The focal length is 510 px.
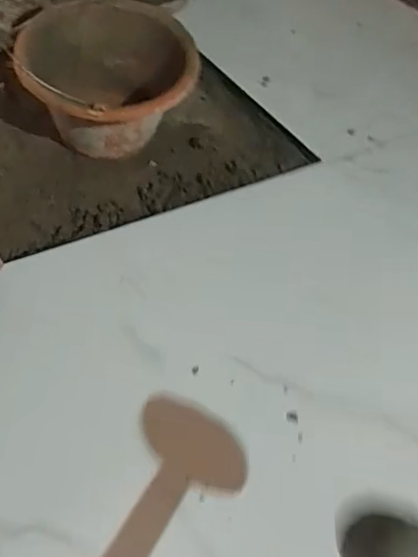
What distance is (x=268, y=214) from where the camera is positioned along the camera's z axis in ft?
2.408

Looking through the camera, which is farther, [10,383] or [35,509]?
[10,383]

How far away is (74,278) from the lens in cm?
61.2

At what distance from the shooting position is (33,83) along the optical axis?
0.622m

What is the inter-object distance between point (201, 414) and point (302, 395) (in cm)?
10.9

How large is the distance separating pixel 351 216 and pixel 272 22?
0.791 metres

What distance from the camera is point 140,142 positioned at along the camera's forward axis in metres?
0.766

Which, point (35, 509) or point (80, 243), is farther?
point (80, 243)

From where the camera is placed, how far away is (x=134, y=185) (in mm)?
757

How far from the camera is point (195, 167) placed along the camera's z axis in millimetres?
799

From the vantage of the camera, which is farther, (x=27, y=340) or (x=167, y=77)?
(x=167, y=77)

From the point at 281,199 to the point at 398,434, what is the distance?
32.7cm

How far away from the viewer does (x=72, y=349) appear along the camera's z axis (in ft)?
1.878

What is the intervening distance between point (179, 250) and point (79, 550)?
344 mm

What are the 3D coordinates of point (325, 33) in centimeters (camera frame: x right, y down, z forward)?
(27.0, -57.6, 119.1)

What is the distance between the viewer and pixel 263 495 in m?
0.510

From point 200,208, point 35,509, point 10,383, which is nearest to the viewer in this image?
point 35,509

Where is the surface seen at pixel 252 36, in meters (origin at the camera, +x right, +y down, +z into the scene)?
(0.111, -0.610, 1.254)

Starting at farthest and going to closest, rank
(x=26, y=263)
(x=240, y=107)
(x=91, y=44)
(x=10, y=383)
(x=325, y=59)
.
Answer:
(x=325, y=59) → (x=240, y=107) → (x=91, y=44) → (x=26, y=263) → (x=10, y=383)

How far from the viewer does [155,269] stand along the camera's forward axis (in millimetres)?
645

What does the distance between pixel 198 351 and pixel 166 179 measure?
30.0 cm

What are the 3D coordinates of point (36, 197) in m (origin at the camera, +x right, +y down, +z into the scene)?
(-0.247, -0.116, 0.702)

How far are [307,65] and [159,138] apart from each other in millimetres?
553
